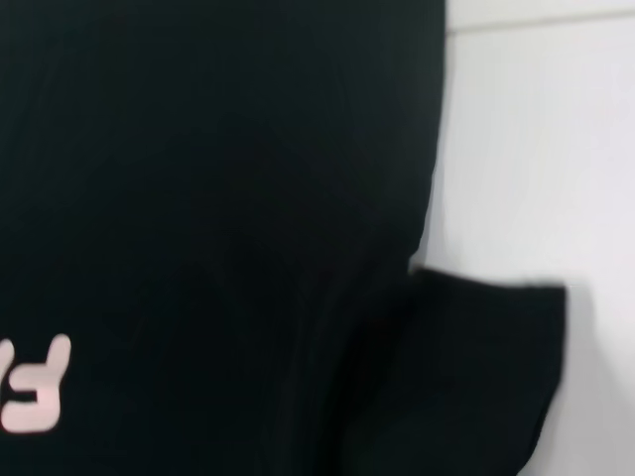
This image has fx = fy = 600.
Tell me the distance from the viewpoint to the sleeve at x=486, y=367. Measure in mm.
233 mm
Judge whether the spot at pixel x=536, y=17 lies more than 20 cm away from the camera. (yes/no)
Yes
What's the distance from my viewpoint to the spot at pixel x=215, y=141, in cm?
33.2 cm
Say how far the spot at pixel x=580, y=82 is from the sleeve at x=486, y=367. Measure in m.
0.138 m
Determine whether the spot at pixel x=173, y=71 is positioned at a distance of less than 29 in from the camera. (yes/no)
Yes
